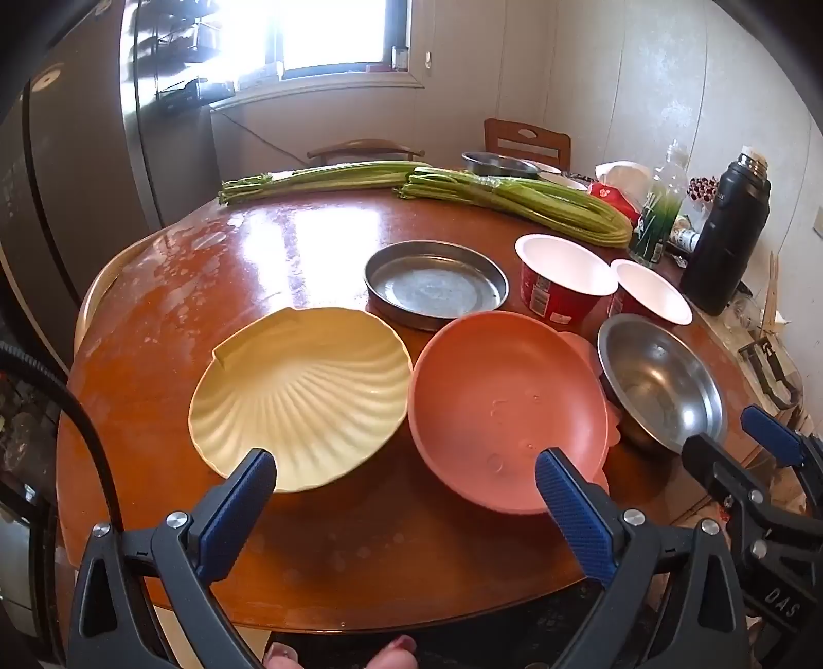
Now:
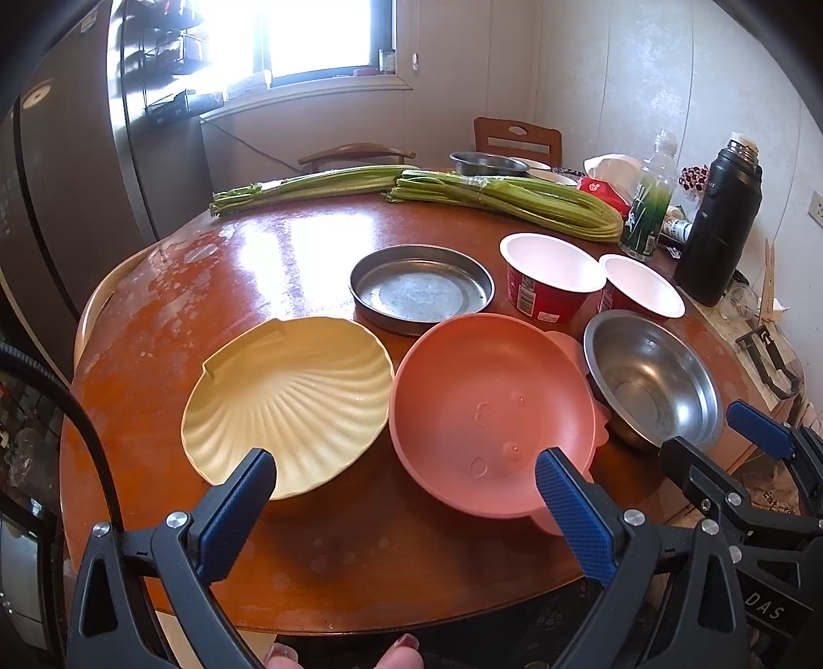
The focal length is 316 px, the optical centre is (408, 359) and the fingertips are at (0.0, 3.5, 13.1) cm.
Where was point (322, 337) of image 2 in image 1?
[338, 328]
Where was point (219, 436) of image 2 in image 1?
[228, 425]
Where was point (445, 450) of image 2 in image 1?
[462, 445]
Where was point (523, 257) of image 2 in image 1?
[538, 258]
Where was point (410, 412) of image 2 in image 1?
[428, 406]
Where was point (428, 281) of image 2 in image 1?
[442, 277]
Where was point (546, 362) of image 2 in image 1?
[561, 362]
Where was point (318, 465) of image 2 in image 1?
[333, 458]
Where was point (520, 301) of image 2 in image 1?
[534, 301]
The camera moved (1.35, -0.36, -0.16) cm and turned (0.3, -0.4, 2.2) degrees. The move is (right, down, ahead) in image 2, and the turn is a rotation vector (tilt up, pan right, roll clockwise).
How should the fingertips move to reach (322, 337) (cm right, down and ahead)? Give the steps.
Match in image 1: (338, 328)
Lens distortion: small
Without the rotation = (338, 328) rotated by (-0.3, 0.4, -2.2) degrees = (339, 332)
Shift in x = 339 - 322 = 17 px
Pixels from centre = 339 - 408 = -69 px
Depth = (focal length * move right - pixels from centre * move ahead) / shift = (316 * 1.35 - (-69) * (-0.16)) / 17 = (426.6 - 11.04) / 17 = 415.56 / 17 = 24.4 cm
Right of the camera ~ -6.8 cm
Down from the camera ~ -1.8 cm
Offset = (right, down, depth) - fingertips = (-6.8, -1.8, 24.4) - (0.0, 3.5, 13.1) = (-6.8, -5.3, 11.3) cm
Would closing now pinch that exact spot? no
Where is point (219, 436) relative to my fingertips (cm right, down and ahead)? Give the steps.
Match in image 1: (228, 425)
Lens distortion: too large to triangulate
Depth by eye ~ 18.3 cm
Right of the camera ~ -12.9 cm
Down from the camera ~ 5.2 cm
Offset = (right, down, depth) - fingertips = (-12.9, 5.2, 18.3) - (0.0, 3.5, 13.1) = (-12.9, 1.7, 5.2) cm
Would closing now pinch that exact spot? no
